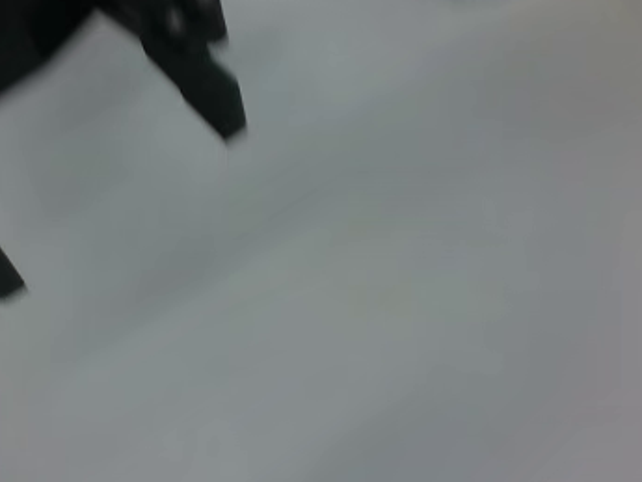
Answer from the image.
Prompt: Could you figure out which of the surface at (259, 477) and the surface at (51, 190) is farther away?
Response: the surface at (51, 190)

Prompt: How far off is the surface at (581, 155) from the surface at (51, 190)?
Response: 18.9 centimetres

Prompt: How far does the surface at (598, 41) lie from the point of view of this shot?
Response: 37.4 centimetres

Prompt: Camera-to-surface at (110, 343) range?
Response: 37.6 centimetres

